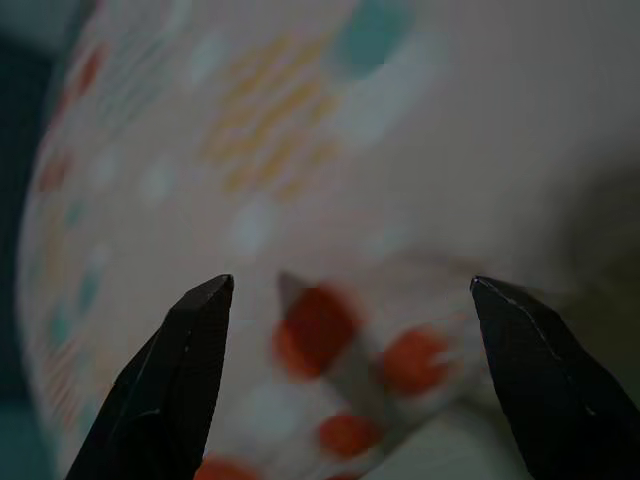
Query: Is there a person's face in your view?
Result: No, there is no face in view.
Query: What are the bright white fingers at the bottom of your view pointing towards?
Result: The fingers are black, not white.
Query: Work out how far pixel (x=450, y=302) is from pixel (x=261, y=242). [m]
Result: 0.07 m
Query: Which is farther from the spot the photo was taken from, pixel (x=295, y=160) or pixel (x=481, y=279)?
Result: pixel (x=295, y=160)
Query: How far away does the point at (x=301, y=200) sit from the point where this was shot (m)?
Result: 0.14 m
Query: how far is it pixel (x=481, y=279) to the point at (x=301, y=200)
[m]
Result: 0.06 m
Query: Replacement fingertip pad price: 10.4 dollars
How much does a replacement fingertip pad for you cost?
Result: A replacement fingertip pad costs 10.4 dollars.
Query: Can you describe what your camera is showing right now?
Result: The view is dim and blurry, with two dark gripper fingers reaching in from the bottom left and right. Between and beyond them is a pale surface patterned with red-orange spots, yellow-orange marks and teal patches. A dark teal area shows along the left edge.
